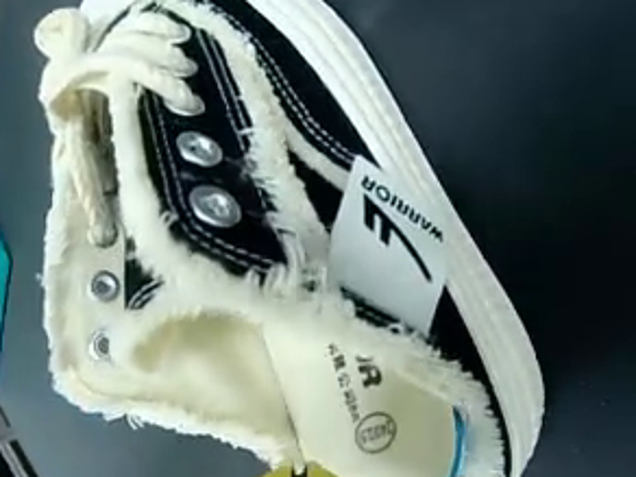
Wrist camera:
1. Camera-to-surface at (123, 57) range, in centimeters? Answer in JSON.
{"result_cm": 11.0}
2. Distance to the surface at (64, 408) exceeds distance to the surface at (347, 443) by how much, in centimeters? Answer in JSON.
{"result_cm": 25.4}
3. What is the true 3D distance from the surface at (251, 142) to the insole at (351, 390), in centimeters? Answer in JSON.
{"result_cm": 7.9}
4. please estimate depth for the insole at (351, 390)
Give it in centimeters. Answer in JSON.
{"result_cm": 13.5}
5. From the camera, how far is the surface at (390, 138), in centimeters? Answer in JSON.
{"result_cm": 14.0}
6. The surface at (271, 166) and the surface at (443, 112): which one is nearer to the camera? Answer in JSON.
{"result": "surface at (271, 166)"}
